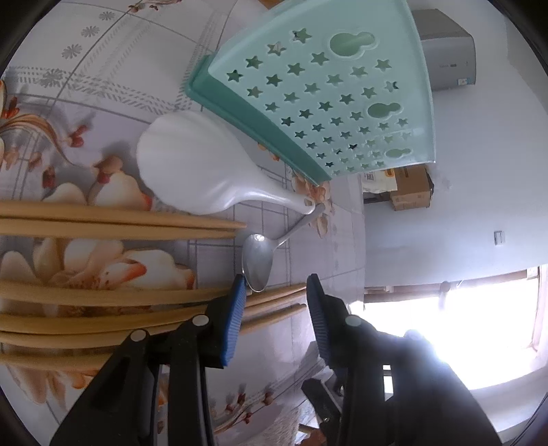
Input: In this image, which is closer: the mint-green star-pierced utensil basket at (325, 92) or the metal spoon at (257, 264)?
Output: The mint-green star-pierced utensil basket is closer.
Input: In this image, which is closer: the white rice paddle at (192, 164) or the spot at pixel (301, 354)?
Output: The white rice paddle at (192, 164) is closer.
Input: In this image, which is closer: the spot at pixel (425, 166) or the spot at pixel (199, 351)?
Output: The spot at pixel (199, 351) is closer.
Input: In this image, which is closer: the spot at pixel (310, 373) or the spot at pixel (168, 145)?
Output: The spot at pixel (168, 145) is closer.
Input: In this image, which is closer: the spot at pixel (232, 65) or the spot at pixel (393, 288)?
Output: The spot at pixel (232, 65) is closer.
